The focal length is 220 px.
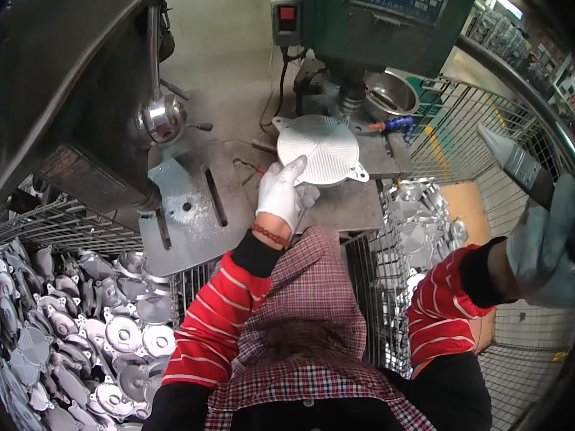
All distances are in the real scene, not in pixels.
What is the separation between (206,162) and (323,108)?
0.281 meters

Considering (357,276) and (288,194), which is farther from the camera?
(357,276)

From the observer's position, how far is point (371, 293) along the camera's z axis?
85.2cm

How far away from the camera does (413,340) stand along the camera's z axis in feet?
0.820

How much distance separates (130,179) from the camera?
0.221 metres

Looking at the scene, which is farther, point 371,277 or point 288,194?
point 371,277

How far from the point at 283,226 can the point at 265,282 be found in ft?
0.291

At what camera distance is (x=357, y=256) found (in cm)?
98.4

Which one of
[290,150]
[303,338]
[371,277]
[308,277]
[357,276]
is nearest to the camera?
[290,150]

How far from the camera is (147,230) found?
1.360 ft

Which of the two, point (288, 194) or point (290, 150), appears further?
point (290, 150)

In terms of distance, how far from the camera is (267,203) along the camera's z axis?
30.4cm

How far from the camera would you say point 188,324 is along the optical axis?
0.285 meters

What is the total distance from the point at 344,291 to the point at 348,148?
0.355 metres

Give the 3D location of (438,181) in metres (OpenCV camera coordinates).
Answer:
(0.935, -0.198, 1.115)

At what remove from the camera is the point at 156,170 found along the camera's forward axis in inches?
18.20

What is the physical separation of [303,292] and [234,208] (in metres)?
0.266

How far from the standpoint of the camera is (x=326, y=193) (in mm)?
716

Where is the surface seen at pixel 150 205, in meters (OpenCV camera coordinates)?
(-0.232, -0.017, 0.324)

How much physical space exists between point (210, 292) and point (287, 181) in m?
0.202

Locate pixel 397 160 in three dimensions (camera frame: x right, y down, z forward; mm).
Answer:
(211, -103, 373)

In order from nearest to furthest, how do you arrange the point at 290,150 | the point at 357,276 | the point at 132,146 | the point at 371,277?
the point at 132,146 → the point at 290,150 → the point at 371,277 → the point at 357,276

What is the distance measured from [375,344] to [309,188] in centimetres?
81.9
